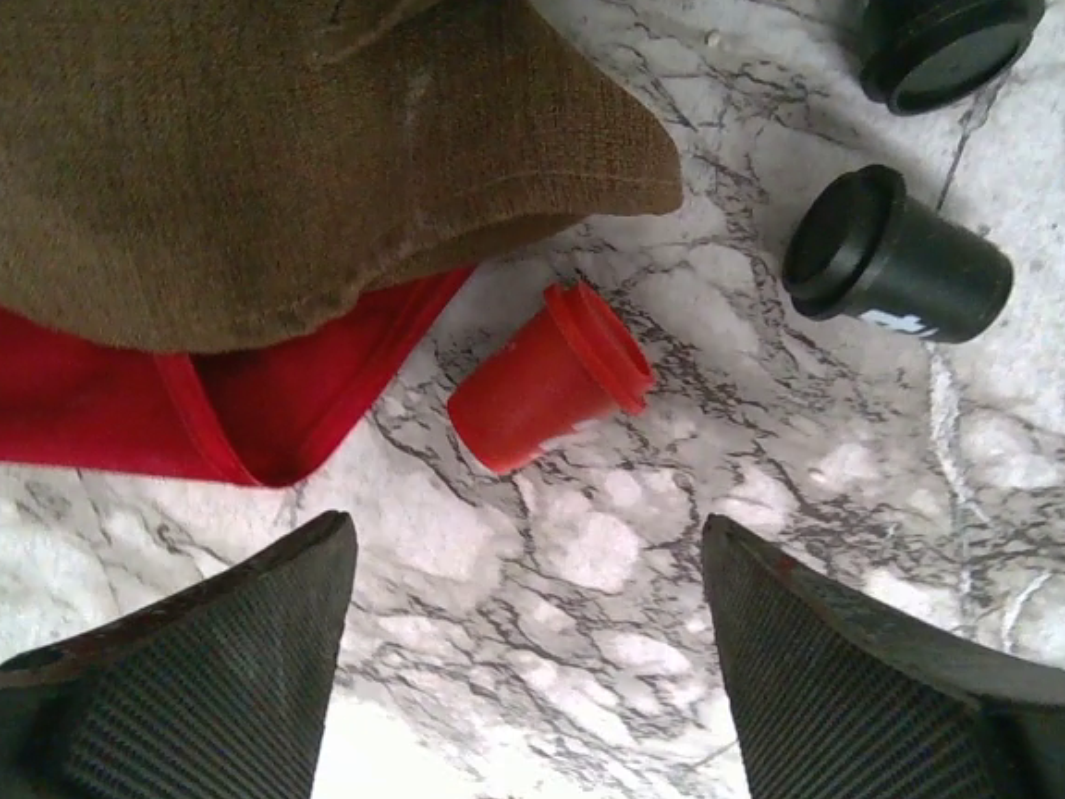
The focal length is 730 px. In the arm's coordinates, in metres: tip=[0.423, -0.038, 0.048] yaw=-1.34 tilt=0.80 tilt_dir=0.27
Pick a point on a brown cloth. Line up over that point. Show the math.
Brown cloth: pixel (183, 174)
Spot straight below the gripper: (516, 495)
Error right in the picture ≈ -0.073 m
Error up in the picture ≈ 0.077 m
Picture right, in the arm's axes = (cos(yaw), sin(yaw)) = (cos(-1.34), sin(-1.34)) = (0.229, -0.973)
Picture up, in the arm's axes = (-sin(yaw), cos(yaw)) = (0.973, 0.229)
Move = error right * picture right + error up * picture up = -0.073 * (0.229, -0.973) + 0.077 * (0.973, 0.229) = (0.058, 0.089) m
Goal = tip + move = (0.423, -0.038) + (0.058, 0.089) = (0.481, 0.051) m
Length of the move = sqrt(0.058^2 + 0.089^2) = 0.106 m
Already lined up (within 0.02 m)? 0.106 >= 0.02, so no
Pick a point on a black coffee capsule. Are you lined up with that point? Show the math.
Black coffee capsule: pixel (873, 254)
Spot straight below the gripper: (516, 495)
Error right in the picture ≈ 0.077 m
Error up in the picture ≈ 0.057 m
Picture right, in the arm's axes = (cos(yaw), sin(yaw)) = (cos(-1.34), sin(-1.34)) = (0.229, -0.973)
Picture up, in the arm's axes = (-sin(yaw), cos(yaw)) = (0.973, 0.229)
Move = error right * picture right + error up * picture up = 0.077 * (0.229, -0.973) + 0.057 * (0.973, 0.229) = (0.073, -0.062) m
Goal = tip + move = (0.423, -0.038) + (0.073, -0.062) = (0.496, -0.100) m
Length of the move = sqrt(0.073^2 + (-0.062)^2) = 0.096 m
Lined up (within 0.02 m)? 0.096 >= 0.02, so no
